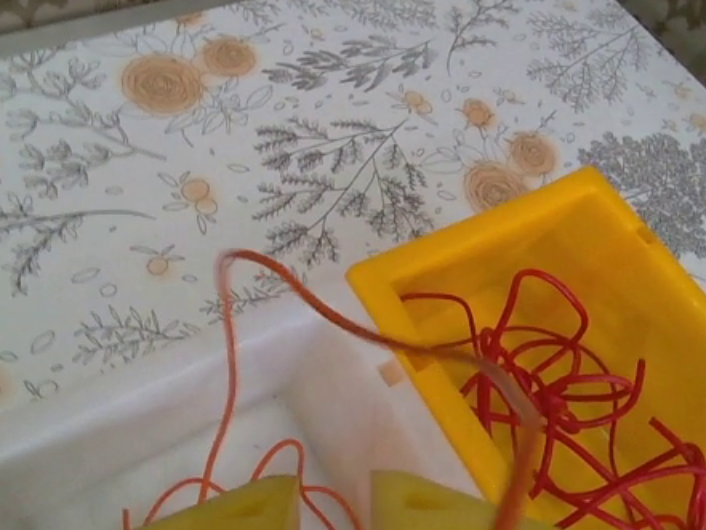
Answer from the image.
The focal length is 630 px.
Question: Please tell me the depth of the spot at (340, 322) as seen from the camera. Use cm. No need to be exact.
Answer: roughly 18 cm

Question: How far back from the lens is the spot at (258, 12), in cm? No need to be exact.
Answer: roughly 35 cm

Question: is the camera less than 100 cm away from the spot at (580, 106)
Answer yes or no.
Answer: yes

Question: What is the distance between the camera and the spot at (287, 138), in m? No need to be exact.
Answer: roughly 0.31 m

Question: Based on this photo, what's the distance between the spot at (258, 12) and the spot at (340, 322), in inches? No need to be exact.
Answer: roughly 9 in

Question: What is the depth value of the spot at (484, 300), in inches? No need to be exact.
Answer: roughly 11 in

